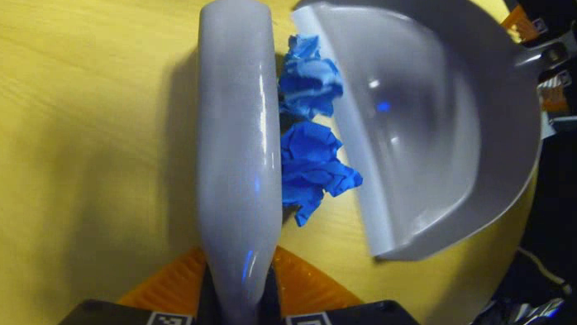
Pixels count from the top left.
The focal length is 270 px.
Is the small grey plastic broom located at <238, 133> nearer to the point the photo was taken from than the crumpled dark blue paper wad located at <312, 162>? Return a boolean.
True

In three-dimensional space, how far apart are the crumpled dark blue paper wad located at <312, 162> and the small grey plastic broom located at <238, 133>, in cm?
About 4.1 centimetres apart.

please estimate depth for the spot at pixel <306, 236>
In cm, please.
I'd estimate 16.7 centimetres.

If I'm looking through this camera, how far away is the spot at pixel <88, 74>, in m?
Looks like 0.134 metres.

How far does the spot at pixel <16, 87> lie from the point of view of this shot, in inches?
Depth: 4.7 inches.

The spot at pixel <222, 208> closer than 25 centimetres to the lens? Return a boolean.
True

